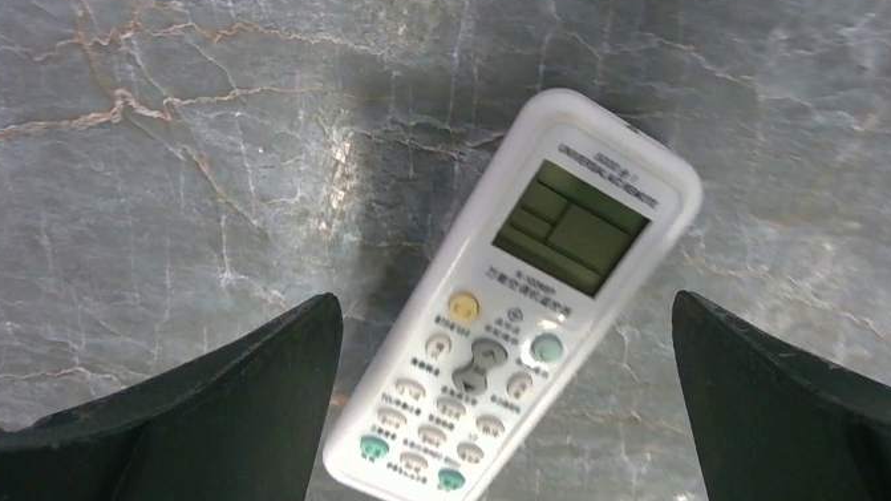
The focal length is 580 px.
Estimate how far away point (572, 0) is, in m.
0.139
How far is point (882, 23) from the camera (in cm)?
14.1
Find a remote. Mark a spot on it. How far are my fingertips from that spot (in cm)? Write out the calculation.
Where the fingertips would meet: pixel (504, 308), depth: about 14.9 cm
Remote: pixel (583, 202), depth: about 13.6 cm
Forward = object depth - fingertip depth = 13.6 - 14.9 = -1.3 cm
Right of the fingertips: about 1.9 cm
Down from the fingertips: about -2.7 cm
Total distance = sqrt(forward^2 + right^2 + down^2) = sqrt((-1.3)^2 + 1.9^2 + (-2.7)^2) = 3.5 cm
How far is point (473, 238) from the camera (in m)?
0.140
